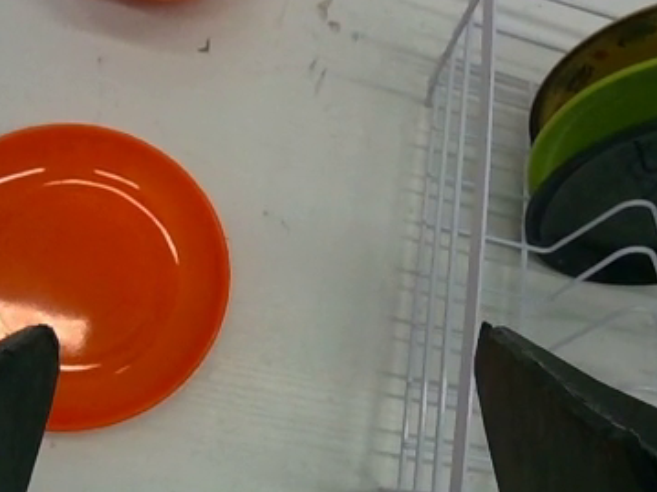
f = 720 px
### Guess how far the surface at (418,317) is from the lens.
40.3 centimeters

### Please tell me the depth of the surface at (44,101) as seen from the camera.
37.2 centimeters

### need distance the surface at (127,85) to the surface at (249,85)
6.9 centimeters

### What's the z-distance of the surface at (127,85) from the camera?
38.9 centimeters

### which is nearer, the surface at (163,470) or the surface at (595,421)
the surface at (595,421)

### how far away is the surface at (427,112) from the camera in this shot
44.3 centimeters

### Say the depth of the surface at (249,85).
41.1 centimeters

